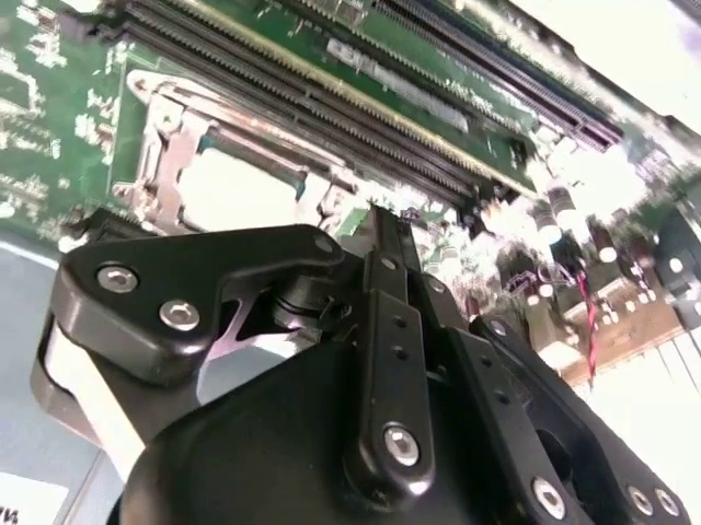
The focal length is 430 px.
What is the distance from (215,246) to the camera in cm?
9.2

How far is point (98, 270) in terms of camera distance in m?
0.072

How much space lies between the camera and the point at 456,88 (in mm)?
141

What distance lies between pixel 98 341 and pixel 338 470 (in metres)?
0.043

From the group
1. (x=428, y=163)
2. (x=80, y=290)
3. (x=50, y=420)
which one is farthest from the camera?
(x=50, y=420)

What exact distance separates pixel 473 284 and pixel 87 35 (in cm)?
17.5

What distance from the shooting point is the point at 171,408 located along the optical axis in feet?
0.225

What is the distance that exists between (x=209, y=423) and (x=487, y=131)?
12.1cm

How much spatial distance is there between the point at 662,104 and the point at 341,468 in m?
0.076

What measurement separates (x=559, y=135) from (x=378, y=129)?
62 millimetres

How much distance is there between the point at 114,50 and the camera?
0.145 meters

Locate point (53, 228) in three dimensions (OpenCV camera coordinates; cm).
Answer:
(-14.7, -1.6, 21.3)

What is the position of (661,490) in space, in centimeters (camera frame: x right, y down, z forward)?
(6.0, 4.5, 8.3)

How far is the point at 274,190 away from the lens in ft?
0.558

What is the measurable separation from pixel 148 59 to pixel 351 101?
0.070 meters

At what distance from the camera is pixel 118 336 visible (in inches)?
2.62

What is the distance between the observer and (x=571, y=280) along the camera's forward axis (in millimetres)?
172

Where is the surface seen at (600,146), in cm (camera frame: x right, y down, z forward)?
(8.1, -3.7, 13.8)

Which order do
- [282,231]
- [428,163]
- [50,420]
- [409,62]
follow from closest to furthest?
[282,231]
[409,62]
[428,163]
[50,420]

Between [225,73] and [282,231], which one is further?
[225,73]

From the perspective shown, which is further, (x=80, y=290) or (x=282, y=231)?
(x=282, y=231)

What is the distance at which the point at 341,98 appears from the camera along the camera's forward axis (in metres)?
0.146
